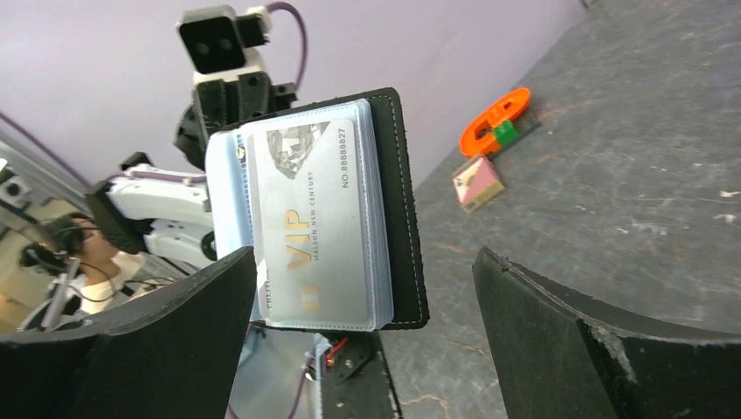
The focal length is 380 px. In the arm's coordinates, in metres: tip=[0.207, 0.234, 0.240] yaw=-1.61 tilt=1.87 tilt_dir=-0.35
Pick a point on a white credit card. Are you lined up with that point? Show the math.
White credit card: pixel (309, 192)
Going straight down, the gripper lands at: (374, 261)
Gap right in the image ~ -0.005 m
Gap up in the image ~ 0.020 m
Image right, in the arm's axes = (cos(yaw), sin(yaw)) = (cos(-1.61), sin(-1.61)) = (-0.039, -0.999)
Image up, in the arm's axes = (-sin(yaw), cos(yaw)) = (0.999, -0.039)
Move = gap right * image right + gap up * image up = -0.005 * (-0.039, -0.999) + 0.020 * (0.999, -0.039) = (0.020, 0.004) m
Goal = tip + move = (0.207, 0.234) + (0.020, 0.004) = (0.227, 0.238) m
Distance to move = sqrt(0.020**2 + 0.004**2) = 0.02040 m
Lined up (within 0.02 m)? 0.02040 >= 0.02, so no
